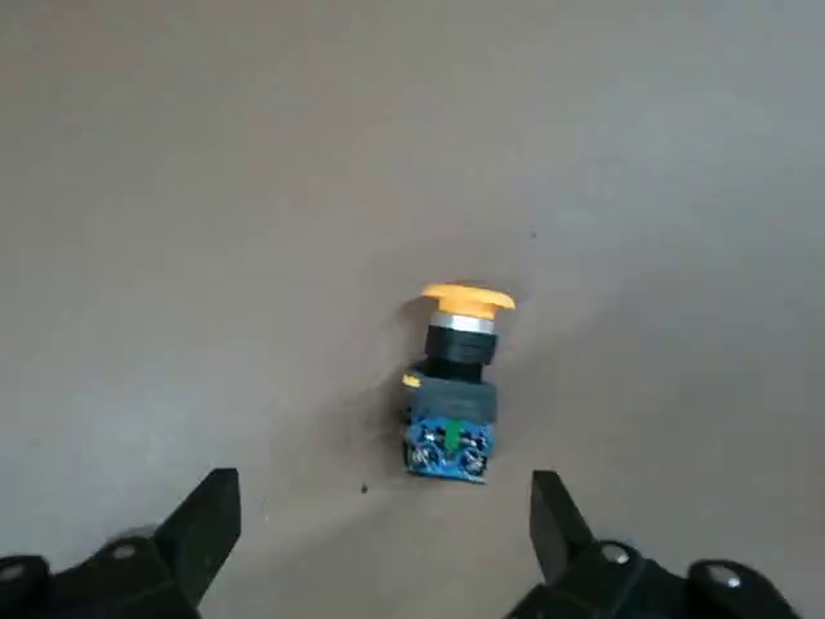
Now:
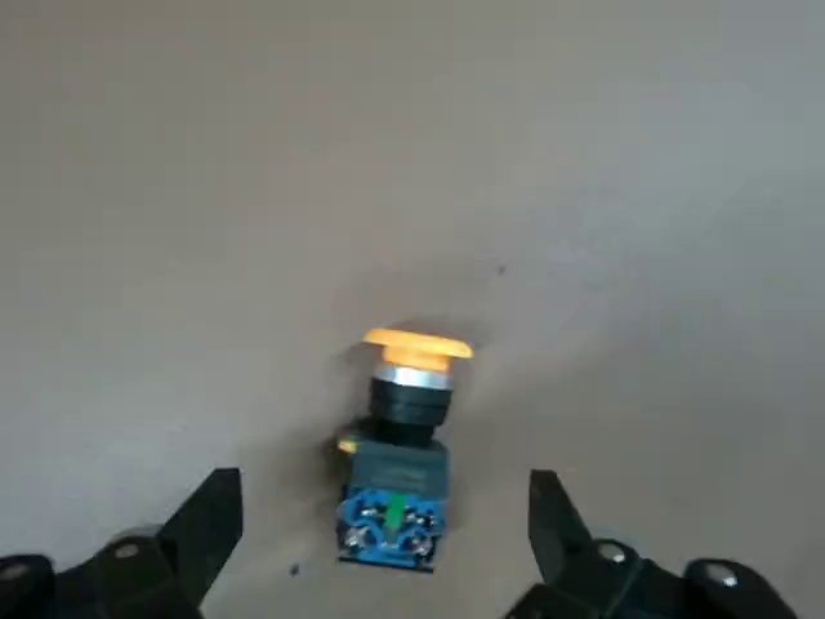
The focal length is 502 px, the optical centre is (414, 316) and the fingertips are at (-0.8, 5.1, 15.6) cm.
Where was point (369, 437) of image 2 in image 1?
[428, 374]
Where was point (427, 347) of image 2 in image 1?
[477, 298]
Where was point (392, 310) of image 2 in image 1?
[441, 269]
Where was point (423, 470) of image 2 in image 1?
[474, 401]
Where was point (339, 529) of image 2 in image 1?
[406, 449]
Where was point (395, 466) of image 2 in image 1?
[450, 398]
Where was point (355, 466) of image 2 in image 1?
[418, 398]
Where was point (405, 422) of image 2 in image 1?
[459, 361]
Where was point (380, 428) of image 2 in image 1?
[438, 367]
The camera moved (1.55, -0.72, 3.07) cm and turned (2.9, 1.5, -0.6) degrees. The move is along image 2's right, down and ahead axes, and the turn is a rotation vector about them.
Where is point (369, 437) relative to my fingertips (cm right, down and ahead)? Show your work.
In image 1: (428, 374)
Lens distortion: small
With the camera's turn undone = (428, 374) rotated by (-2.9, -1.5, 0.6) degrees = (414, 400)
Disparity in x = 414 - 369 = 45 px
Pixels from centre = 414 - 414 = 0 px
Depth = (focal length · move right - pixels from centre · move ahead) / disparity = (502 · 1.55 - 0 · 3.07) / 45 = (778.1 - 0) / 45 = 778.1 / 45 = 17.3 cm
Right of the camera = (x - centre x) · depth / focal length = (369 - 414) · 17.3 / 502 = -1.6 cm
Down from the camera = (y - centre y) · depth / focal length = (437 - 316) · 17.3 / 502 = 4.2 cm
Offset = (right, down, depth) - fingertips = (-1.6, 4.2, 17.3) - (-0.8, 5.1, 15.6) = (-0.8, -0.9, 1.7) cm
Is that point where the fingertips would close? no
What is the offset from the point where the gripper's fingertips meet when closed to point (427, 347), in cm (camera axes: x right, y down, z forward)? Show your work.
In image 1: (477, 298)
Lens distortion: small
With the camera's turn undone = (477, 298) rotated by (-2.9, -1.5, 0.6) degrees = (464, 324)
Disparity in x = 464 - 427 = 37 px
Pixels from centre = 464 - 414 = 50 px
Depth = (focal length · move right - pixels from centre · move ahead) / disparity = (502 · 1.55 - 50 · 3.07) / 37 = (778.1 - 153.5) / 37 = 624.6 / 37 = 16.9 cm
Right of the camera = (x - centre x) · depth / focal length = (427 - 414) · 16.9 / 502 = 0.4 cm
Down from the camera = (y - centre y) · depth / focal length = (347 - 316) · 16.9 / 502 = 1.0 cm
Offset = (right, down, depth) - fingertips = (0.4, 1.0, 16.9) - (-0.8, 5.1, 15.6) = (1.2, -4.1, 1.3) cm
Is that point where the fingertips would close? no
